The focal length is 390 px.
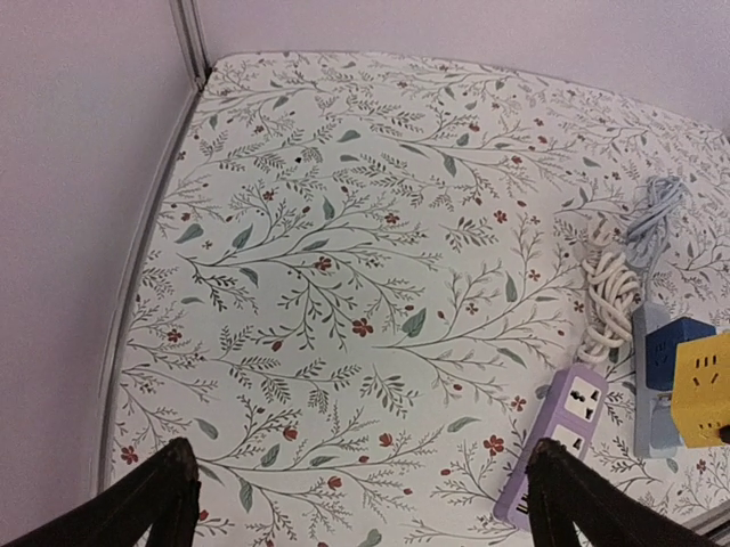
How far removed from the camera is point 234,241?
39.0cm

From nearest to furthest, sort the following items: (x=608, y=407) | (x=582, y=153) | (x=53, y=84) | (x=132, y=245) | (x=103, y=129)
(x=53, y=84) → (x=608, y=407) → (x=103, y=129) → (x=132, y=245) → (x=582, y=153)

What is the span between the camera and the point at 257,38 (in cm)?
53.5

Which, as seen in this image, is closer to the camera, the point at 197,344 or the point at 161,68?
the point at 197,344

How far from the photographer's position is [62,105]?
0.270 meters

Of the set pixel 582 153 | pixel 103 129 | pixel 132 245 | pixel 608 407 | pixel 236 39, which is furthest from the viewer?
pixel 236 39

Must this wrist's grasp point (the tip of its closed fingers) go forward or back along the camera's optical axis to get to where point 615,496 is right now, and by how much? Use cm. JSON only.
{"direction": "back", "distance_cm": 3.3}

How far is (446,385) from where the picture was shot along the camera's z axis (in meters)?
0.334

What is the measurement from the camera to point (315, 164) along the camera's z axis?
444 millimetres

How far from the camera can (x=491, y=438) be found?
312 millimetres

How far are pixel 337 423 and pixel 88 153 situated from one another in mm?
367

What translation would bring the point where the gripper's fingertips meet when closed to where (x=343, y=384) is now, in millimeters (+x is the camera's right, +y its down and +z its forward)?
(-16, 50, 237)

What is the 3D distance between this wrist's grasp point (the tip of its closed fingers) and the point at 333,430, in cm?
23.5

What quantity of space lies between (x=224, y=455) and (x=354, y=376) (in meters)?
0.135

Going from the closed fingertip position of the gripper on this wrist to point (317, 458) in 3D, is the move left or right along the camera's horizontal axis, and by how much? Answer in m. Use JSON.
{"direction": "left", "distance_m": 0.037}

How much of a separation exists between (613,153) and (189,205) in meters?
0.607

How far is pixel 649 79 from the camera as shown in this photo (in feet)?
1.797

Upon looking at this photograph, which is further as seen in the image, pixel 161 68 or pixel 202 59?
pixel 202 59

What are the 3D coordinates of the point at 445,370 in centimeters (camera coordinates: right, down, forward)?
(7.6, 9.4, 34.0)

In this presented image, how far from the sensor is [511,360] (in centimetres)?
34.7

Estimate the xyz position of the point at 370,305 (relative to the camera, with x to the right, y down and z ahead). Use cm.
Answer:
(0.8, 3.6, 36.6)

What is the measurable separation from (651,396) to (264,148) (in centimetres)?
52.0

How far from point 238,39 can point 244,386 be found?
20.77 inches

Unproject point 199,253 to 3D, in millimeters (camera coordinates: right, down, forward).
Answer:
(-169, -14, 381)

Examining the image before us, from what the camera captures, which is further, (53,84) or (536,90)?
(536,90)

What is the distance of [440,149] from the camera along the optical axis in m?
0.469

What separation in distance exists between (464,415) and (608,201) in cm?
35.7
